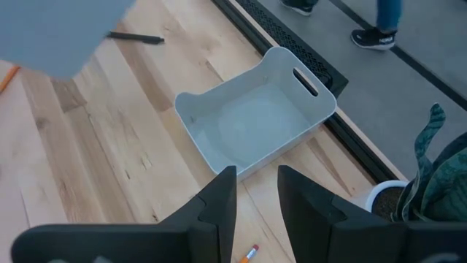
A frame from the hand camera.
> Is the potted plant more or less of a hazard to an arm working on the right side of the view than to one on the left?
More
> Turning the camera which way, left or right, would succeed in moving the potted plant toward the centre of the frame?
Right
